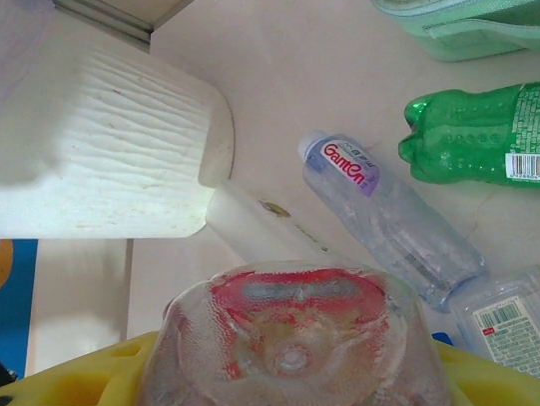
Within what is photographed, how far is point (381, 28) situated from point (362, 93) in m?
0.06

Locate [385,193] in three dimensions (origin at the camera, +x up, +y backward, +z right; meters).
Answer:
(0.007, -0.274, 0.082)

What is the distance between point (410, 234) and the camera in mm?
253

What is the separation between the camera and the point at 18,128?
31.9 centimetres

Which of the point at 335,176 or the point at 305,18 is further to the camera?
the point at 305,18

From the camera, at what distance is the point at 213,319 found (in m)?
0.07

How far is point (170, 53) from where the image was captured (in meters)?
0.65

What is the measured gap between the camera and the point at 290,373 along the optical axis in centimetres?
6.4

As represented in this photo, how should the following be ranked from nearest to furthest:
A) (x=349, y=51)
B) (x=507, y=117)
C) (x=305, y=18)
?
1. (x=507, y=117)
2. (x=349, y=51)
3. (x=305, y=18)

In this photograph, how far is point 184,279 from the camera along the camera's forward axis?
0.54m

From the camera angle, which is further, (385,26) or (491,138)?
(385,26)

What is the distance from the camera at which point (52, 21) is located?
354 millimetres

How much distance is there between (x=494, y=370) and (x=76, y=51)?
39.7cm

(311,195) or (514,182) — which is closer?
(514,182)

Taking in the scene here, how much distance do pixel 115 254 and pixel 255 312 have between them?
68.8 centimetres

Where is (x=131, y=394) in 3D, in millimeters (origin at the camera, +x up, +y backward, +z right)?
(-32, -65, -23)

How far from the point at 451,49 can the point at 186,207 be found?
0.32 metres

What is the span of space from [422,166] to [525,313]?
10.6 centimetres

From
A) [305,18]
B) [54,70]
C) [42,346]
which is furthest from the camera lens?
[42,346]

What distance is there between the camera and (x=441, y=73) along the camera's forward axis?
0.30 m

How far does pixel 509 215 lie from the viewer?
0.25 m

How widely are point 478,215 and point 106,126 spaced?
0.32 m

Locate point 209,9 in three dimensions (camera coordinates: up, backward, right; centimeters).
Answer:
(27.9, -57.6, -8.7)
